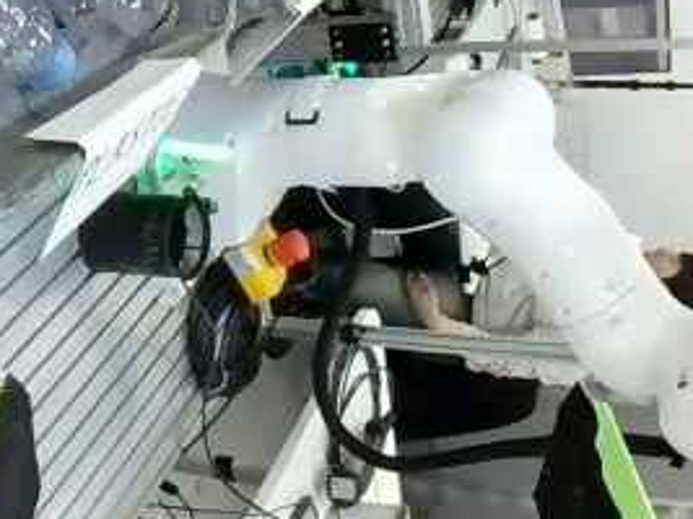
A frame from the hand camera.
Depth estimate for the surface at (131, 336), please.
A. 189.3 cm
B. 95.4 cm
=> B. 95.4 cm
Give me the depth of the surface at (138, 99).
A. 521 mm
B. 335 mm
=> A. 521 mm
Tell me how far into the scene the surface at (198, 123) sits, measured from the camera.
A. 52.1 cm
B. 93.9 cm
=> B. 93.9 cm
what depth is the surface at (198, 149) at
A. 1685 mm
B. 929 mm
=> B. 929 mm
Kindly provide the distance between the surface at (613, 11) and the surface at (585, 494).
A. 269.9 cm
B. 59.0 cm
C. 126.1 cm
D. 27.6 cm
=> A. 269.9 cm
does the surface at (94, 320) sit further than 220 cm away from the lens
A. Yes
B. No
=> B. No
